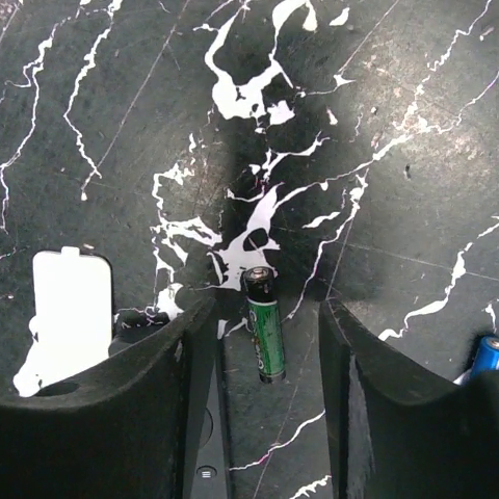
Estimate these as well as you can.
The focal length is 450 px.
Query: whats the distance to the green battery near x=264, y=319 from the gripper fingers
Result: 0.005 meters
